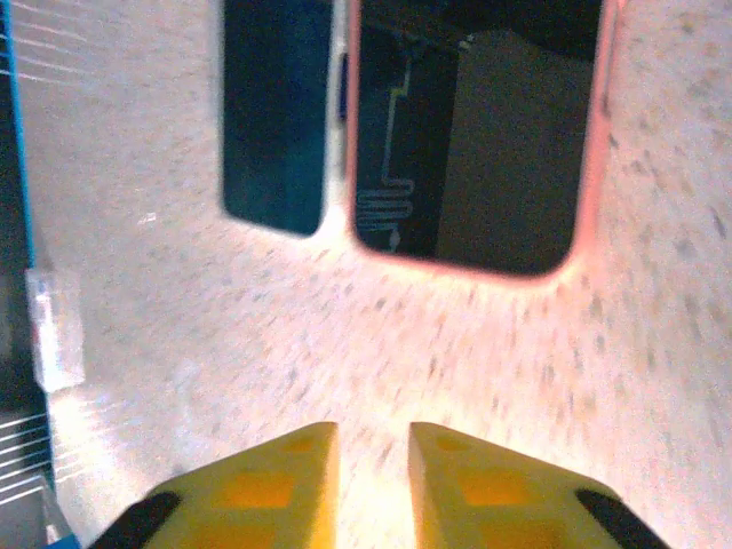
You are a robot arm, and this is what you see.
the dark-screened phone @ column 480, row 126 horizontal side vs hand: right
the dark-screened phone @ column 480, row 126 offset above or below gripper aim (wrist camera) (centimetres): up 5.7
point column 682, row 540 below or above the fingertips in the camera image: below
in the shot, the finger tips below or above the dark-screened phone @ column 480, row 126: below
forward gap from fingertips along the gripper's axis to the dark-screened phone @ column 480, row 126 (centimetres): 5.0
